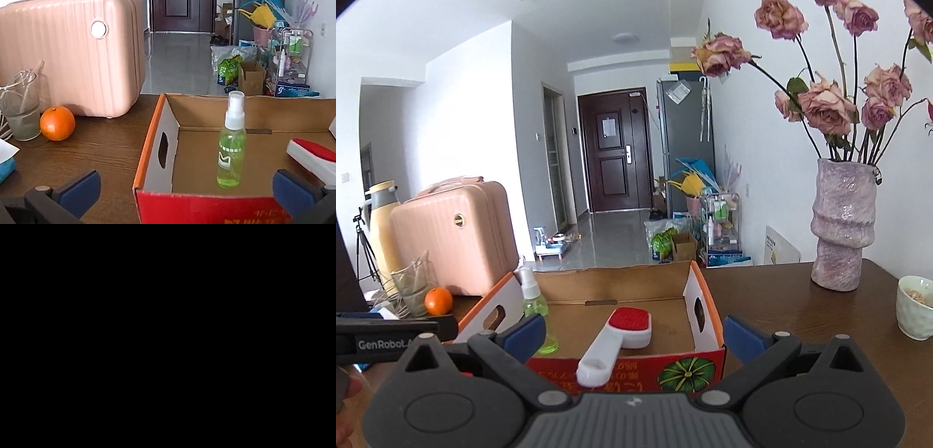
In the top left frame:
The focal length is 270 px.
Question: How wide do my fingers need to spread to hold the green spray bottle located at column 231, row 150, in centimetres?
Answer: 3.2

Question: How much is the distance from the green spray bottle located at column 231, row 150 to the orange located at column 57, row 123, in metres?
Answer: 0.287

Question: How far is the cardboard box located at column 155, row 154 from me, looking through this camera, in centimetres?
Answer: 32.2

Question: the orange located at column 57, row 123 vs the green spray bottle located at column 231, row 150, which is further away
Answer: orange

